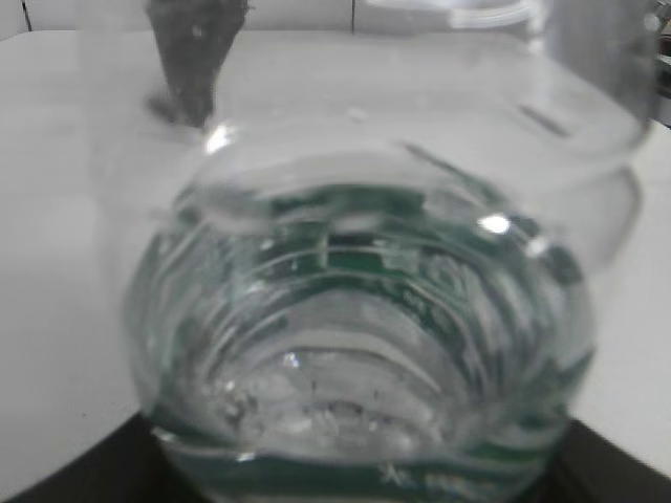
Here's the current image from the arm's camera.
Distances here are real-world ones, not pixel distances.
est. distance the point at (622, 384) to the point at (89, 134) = 13.5 inches.
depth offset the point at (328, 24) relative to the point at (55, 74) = 8.4 inches.
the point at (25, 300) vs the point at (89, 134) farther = The point at (89, 134).
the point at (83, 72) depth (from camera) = 19.1 inches.
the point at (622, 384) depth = 6.8 inches.
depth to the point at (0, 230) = 9.9 inches.
